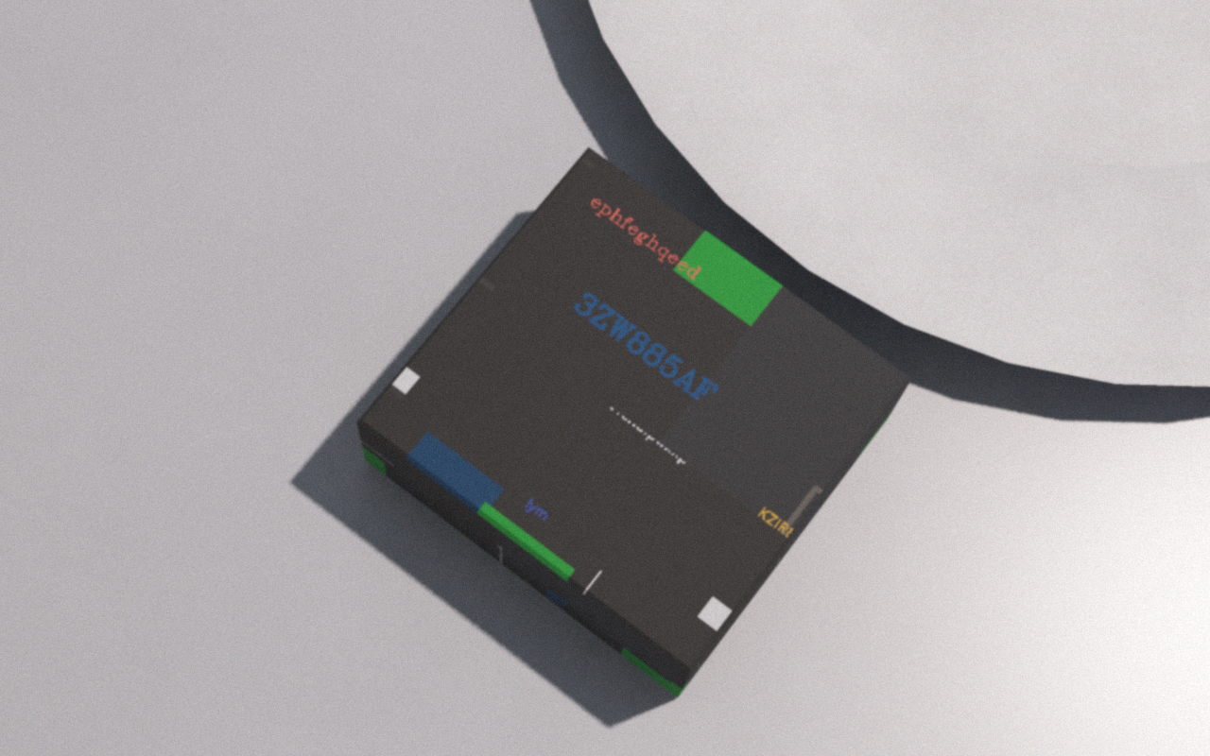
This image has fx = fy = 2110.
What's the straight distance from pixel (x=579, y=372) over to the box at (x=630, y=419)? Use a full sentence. The segment joining pixel (x=579, y=372) and the box at (x=630, y=419) has a length of 1.3 centimeters.
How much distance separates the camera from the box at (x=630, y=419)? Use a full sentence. In camera coordinates, the box at (x=630, y=419) has a depth of 39.2 centimeters.
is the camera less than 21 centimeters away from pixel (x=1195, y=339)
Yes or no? no
